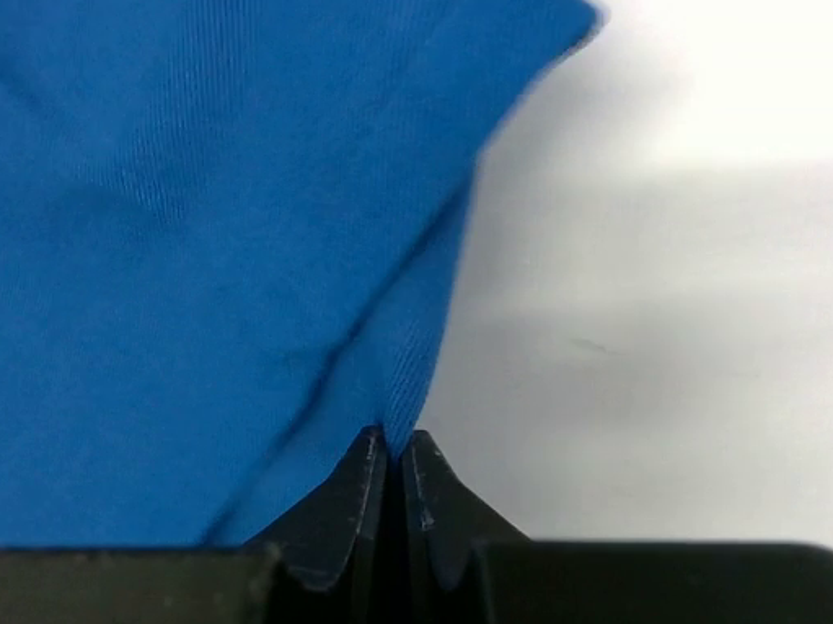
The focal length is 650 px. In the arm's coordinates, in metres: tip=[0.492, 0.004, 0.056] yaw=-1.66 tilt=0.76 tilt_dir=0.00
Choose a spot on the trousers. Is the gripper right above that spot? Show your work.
Trousers: pixel (157, 209)
Where the gripper would land: (412, 400)
Offset right in the picture ≈ -0.069 m
Offset up in the picture ≈ 0.058 m
Picture right, in the arm's axes = (cos(yaw), sin(yaw)) = (cos(-1.66), sin(-1.66)) = (-0.089, -0.996)
Picture up, in the arm's axes = (-sin(yaw), cos(yaw)) = (0.996, -0.089)
Move = offset right · picture right + offset up · picture up = -0.069 · (-0.089, -0.996) + 0.058 · (0.996, -0.089) = (0.064, 0.064) m
Target = tip + move = (0.492, 0.004) + (0.064, 0.064) = (0.556, 0.068) m
Distance to move = √(0.064² + 0.064²) = 0.091 m
Lined up (within 0.02 m)? 0.091 ≥ 0.02, so no
